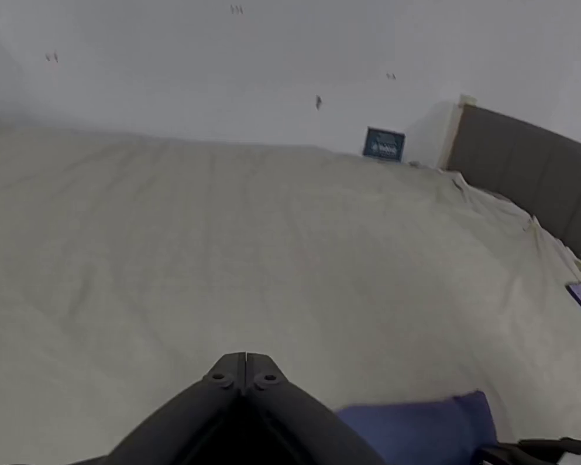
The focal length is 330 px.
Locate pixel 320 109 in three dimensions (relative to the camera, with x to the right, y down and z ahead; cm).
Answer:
(11.7, -44.7, 115.6)

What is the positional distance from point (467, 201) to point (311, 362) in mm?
805

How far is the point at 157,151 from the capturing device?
32.98 inches

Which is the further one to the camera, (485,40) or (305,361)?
(485,40)

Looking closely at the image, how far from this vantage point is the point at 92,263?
37.8cm

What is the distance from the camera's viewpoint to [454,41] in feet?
3.679

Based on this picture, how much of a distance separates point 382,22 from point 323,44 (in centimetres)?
25.4

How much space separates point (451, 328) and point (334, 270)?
0.637 feet

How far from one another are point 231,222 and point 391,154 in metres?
0.960

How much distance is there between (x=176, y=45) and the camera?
938 mm

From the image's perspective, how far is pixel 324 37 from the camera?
1.032 meters

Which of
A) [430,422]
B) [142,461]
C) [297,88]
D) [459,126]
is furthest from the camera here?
[459,126]

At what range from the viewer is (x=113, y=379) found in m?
0.254

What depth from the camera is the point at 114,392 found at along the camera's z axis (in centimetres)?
24.4

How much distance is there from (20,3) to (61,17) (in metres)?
0.197

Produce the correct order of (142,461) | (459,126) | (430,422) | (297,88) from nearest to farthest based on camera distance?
(142,461) < (430,422) < (297,88) < (459,126)

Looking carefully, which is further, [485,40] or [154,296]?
[485,40]

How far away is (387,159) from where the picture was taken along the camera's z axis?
130.9 centimetres

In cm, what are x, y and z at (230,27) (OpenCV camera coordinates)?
(-18.2, -68.0, 95.1)

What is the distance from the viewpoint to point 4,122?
0.875 metres

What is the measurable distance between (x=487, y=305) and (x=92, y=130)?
1.250m

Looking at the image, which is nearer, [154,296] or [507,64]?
[154,296]

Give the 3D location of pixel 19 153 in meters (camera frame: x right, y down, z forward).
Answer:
(-0.685, -0.195, 0.635)
